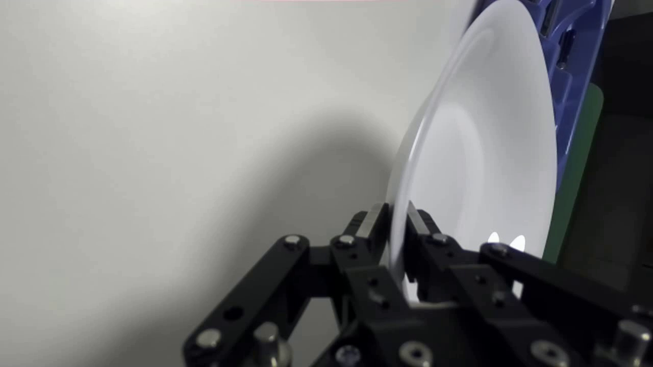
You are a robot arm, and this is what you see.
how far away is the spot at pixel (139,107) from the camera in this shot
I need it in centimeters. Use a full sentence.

From the lens, the spot at pixel (139,107) is about 19.2 cm away.

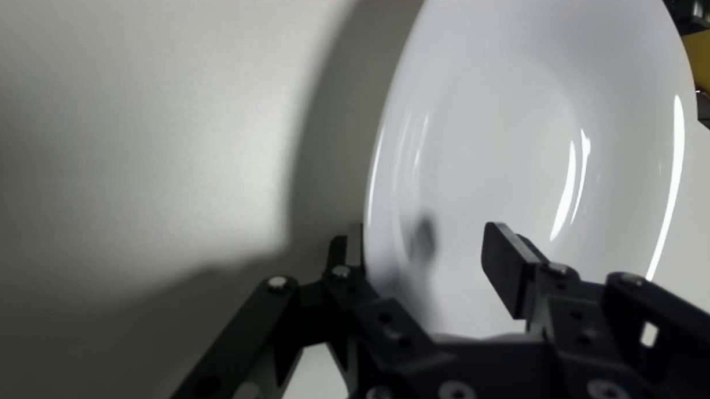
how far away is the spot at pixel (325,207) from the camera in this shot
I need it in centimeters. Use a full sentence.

From the lens, the spot at pixel (325,207) is about 16.0 cm away.

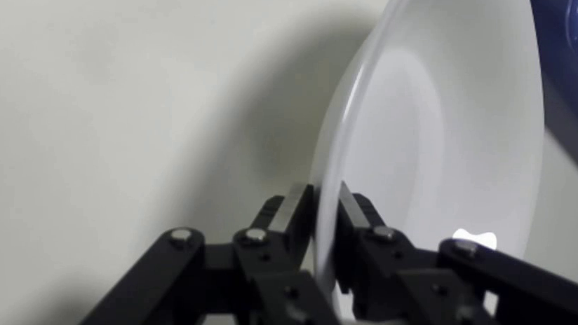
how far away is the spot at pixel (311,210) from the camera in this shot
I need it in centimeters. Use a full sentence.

From the lens, the spot at pixel (311,210) is about 16.1 cm away.

